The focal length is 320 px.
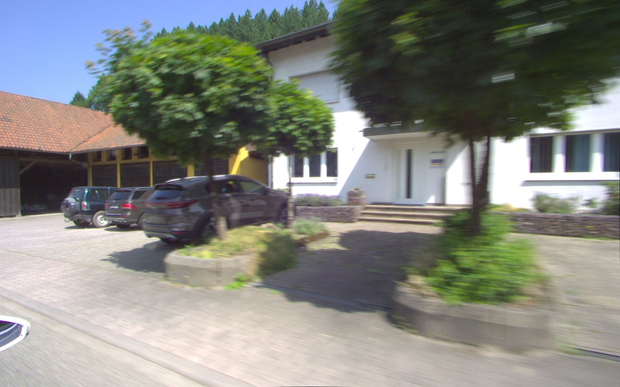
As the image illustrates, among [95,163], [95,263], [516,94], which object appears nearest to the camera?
[516,94]

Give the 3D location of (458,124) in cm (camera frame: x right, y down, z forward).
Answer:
(255, -125, 547)

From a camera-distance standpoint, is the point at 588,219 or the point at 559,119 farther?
the point at 588,219

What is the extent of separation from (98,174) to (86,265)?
22.1 meters

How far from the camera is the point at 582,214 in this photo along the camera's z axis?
799cm

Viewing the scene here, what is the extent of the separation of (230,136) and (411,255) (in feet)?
13.0

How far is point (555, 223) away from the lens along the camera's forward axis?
736 centimetres

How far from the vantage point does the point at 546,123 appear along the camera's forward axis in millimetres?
4862

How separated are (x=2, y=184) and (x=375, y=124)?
88.2 feet

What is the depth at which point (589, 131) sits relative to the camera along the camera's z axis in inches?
321

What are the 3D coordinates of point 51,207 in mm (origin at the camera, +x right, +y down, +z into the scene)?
(-23070, 683, 28231)

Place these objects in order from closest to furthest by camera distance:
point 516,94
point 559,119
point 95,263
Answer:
point 516,94 < point 559,119 < point 95,263

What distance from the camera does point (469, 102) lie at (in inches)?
107

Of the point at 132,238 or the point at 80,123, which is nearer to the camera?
the point at 132,238

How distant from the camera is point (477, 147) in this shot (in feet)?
11.3

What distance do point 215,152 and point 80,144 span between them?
77.7 feet

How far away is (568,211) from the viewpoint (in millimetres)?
7710

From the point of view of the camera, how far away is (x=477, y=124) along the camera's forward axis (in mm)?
3444

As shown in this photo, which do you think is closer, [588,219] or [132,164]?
[588,219]

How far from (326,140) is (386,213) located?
3523mm

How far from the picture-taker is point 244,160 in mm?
17565

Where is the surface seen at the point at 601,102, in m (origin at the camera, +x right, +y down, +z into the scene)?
(2.97, -0.95, 3.23)

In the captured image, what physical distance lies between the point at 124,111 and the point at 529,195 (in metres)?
9.80
